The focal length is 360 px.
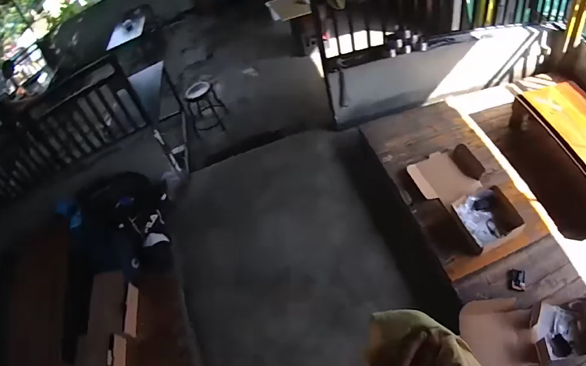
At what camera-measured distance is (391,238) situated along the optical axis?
5.399 feet

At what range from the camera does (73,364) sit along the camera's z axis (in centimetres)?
123.3

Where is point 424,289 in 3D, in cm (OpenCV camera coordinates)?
(57.3, 46.5, 144.9)

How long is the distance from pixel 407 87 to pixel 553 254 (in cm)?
124.4

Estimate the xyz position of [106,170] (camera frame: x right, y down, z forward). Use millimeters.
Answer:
(-1062, -101, 1836)

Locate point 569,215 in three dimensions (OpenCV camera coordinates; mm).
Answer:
(1340, 117, 1367)

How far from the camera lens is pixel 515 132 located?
1718 millimetres

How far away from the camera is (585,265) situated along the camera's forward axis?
1231 millimetres

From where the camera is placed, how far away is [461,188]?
1588 millimetres

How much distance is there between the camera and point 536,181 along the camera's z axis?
4.994 ft

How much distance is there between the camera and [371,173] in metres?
1.866

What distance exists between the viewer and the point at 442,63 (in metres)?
1.945

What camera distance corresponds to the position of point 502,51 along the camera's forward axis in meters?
2.031

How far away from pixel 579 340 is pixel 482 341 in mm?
446

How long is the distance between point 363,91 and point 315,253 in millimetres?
956

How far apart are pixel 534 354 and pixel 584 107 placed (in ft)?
4.717

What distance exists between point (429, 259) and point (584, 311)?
0.766 m
